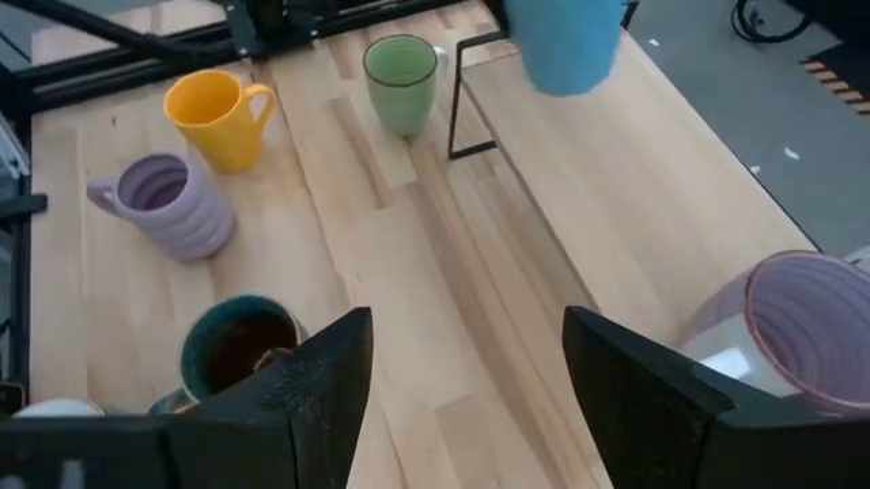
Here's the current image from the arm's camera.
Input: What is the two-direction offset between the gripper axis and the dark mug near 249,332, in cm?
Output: Left by 18.7cm / down by 16.8cm
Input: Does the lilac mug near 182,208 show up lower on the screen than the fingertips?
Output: No
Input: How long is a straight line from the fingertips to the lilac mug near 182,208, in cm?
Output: Around 42.7cm
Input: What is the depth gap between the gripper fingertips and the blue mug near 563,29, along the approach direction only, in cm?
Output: Around 25.5cm
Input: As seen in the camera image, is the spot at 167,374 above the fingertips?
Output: No
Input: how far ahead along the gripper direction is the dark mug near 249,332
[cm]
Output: Around 27.0cm
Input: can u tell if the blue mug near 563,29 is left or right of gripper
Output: Right
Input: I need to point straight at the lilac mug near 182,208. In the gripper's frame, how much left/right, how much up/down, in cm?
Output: Left by 26.3cm / down by 6.3cm
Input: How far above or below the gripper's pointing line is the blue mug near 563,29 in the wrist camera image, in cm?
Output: Up by 9.2cm
